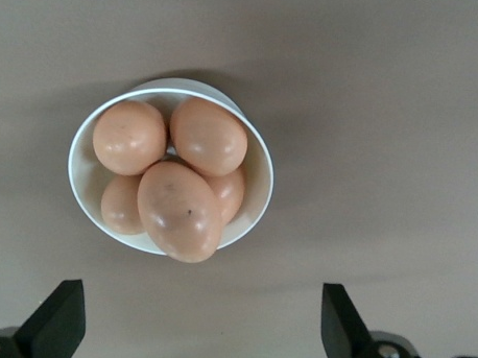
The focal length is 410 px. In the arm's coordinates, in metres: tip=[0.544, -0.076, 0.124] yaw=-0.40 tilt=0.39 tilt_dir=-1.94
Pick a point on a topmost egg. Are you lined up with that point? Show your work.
Topmost egg: at (208, 137)
Spot straight below the gripper: (210, 203)
Gap right in the picture: about 0.000 m
Gap up in the picture: about 0.029 m
Picture right, in the arm's axes = (cos(yaw), sin(yaw)) = (cos(-0.40), sin(-0.40)) = (0.921, -0.389)
Picture up, in the arm's axes = (-sin(yaw), cos(yaw)) = (0.389, 0.921)
Move = gap right * picture right + gap up * picture up = 0.000 * (0.921, -0.389) + 0.029 * (0.389, 0.921) = (0.011, 0.027) m
Target = tip + move = (0.544, -0.076) + (0.011, 0.027) = (0.555, -0.049) m
Distance to move = sqrt(0.011^2 + 0.027^2) = 0.029 m
Lined up (within 0.02 m)? 0.029 >= 0.02, so no
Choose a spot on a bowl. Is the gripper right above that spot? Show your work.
Bowl: at (257, 164)
Spot straight below the gripper: (210, 203)
Gap right in the picture: about 0.027 m
Gap up in the picture: about 0.002 m
Picture right, in the arm's axes = (cos(yaw), sin(yaw)) = (cos(-0.40), sin(-0.40)) = (0.921, -0.389)
Picture up, in the arm's axes = (-sin(yaw), cos(yaw)) = (0.389, 0.921)
Move = gap right * picture right + gap up * picture up = 0.027 * (0.921, -0.389) + 0.002 * (0.389, 0.921) = (0.026, -0.009) m
Target = tip + move = (0.544, -0.076) + (0.026, -0.009) = (0.570, -0.085) m
Distance to move = sqrt(0.026^2 + (-0.009)^2) = 0.028 m
Lined up (within 0.02 m)? 0.028 >= 0.02, so no
